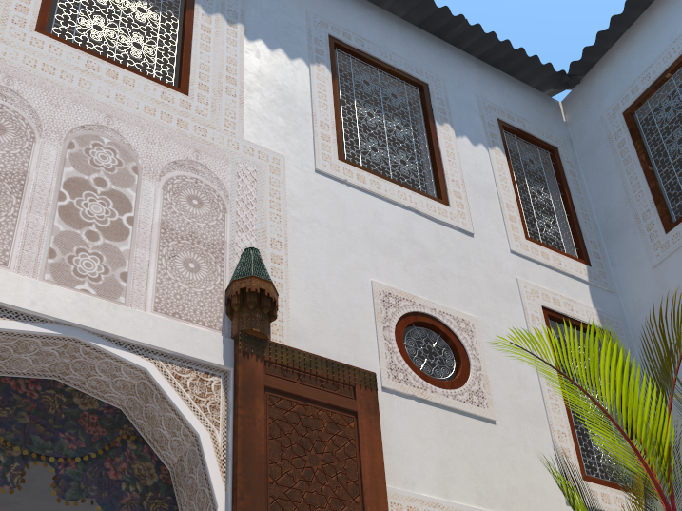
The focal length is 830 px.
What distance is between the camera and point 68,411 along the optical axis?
8.99 ft

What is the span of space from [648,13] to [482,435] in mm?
3104

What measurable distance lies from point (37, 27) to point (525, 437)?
259cm

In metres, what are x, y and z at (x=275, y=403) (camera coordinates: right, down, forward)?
(-0.22, 0.50, 2.81)

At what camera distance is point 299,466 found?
2681 millimetres

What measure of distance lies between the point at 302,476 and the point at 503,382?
51.3 inches

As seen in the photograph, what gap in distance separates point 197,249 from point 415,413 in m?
1.05

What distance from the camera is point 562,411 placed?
12.2ft

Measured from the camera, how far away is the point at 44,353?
2654 millimetres

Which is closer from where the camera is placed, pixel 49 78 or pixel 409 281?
pixel 49 78

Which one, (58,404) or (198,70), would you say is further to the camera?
(198,70)

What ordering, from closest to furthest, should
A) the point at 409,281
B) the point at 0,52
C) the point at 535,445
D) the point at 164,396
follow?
the point at 164,396 < the point at 0,52 < the point at 535,445 < the point at 409,281

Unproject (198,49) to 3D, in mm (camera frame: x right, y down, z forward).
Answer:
(-645, -907, 3980)

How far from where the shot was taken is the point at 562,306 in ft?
14.0

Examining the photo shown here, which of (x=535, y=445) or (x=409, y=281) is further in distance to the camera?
(x=409, y=281)

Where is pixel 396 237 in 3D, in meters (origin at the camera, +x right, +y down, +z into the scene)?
(0.25, -0.08, 3.90)

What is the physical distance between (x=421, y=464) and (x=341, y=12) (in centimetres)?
280

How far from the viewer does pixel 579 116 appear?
18.2ft

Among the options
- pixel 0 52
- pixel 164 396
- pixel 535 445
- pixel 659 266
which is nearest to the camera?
pixel 164 396

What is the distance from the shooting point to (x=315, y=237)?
359cm

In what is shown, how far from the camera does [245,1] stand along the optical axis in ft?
14.7

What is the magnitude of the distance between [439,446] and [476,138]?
86.3 inches

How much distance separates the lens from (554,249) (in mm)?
4586
